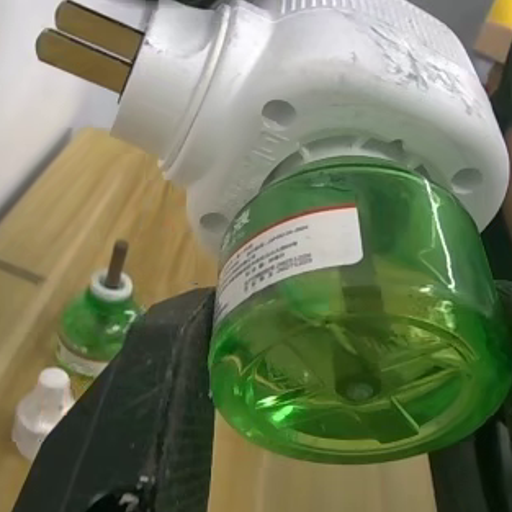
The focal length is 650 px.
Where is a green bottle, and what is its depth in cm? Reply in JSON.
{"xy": [362, 349], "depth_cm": 8.2}
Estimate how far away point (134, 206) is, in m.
0.489
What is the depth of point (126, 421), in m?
0.065
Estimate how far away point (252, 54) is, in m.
0.105
